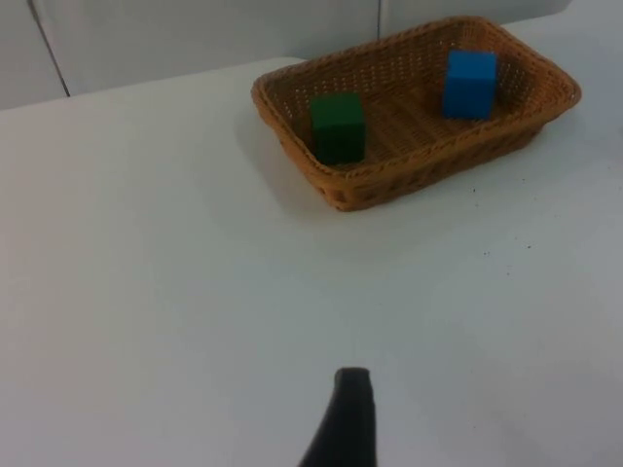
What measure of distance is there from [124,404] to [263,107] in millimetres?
300

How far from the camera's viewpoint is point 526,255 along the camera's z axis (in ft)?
1.74

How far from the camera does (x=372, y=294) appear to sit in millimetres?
507

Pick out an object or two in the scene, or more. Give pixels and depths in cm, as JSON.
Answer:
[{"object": "basket", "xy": [428, 165], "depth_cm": 55.1}, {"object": "blue cube", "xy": [469, 85], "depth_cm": 61.4}, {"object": "green cube", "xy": [338, 127], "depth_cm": 56.7}]

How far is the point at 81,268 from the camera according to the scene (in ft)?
1.77

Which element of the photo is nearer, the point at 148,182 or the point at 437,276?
the point at 437,276

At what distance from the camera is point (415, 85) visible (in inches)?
27.22

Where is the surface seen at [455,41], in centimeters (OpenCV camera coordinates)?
(16.0, -23.3, 69.1)

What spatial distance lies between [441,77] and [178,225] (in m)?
0.35

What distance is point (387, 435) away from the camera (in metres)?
0.42

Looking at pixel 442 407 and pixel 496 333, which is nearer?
pixel 442 407

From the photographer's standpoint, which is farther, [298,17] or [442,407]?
[298,17]

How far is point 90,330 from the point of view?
0.49m

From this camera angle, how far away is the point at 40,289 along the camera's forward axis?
20.62 inches

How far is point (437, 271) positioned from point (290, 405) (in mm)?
176

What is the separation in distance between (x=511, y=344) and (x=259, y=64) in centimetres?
47.7

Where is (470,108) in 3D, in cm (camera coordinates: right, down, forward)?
(16.4, -14.4, 63.5)

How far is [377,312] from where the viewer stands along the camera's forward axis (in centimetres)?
49.4
